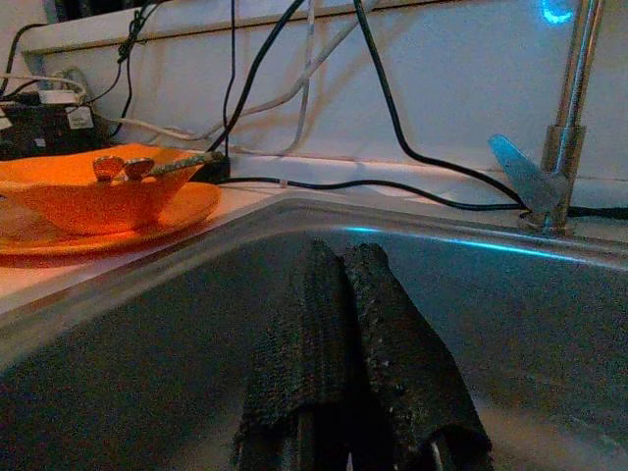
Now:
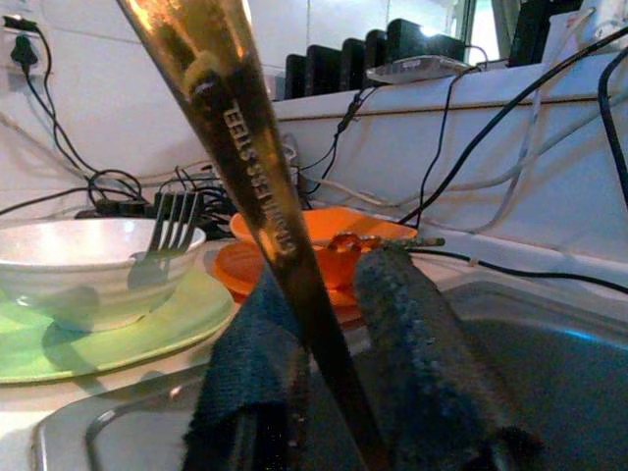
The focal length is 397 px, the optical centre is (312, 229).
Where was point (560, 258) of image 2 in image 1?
[355, 168]
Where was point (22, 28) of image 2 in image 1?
out of view
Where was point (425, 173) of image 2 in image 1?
[224, 98]
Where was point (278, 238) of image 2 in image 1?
moved
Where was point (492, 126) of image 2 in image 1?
[270, 42]
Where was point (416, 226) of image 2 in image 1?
[225, 156]
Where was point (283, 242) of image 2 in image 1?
moved
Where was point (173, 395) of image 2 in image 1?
out of view
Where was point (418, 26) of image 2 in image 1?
out of view
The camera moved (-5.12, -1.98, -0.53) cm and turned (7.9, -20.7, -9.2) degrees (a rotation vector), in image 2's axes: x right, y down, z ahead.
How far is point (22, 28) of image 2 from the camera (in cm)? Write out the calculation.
Match in image 1: out of view, so can't triangulate
Depth: about 59.7 cm
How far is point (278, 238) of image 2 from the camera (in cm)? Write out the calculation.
Match in image 1: it moved, so can't triangulate
Depth: about 6.7 cm
